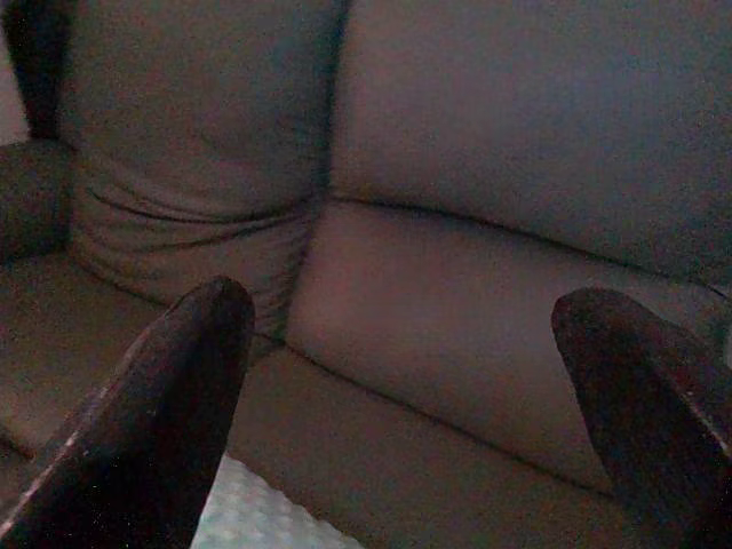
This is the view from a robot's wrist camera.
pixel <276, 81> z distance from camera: 631 mm
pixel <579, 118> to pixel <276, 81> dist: 392 mm
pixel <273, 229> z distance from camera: 713 mm
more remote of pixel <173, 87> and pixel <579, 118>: Pixel <173, 87>
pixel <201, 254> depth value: 736 mm
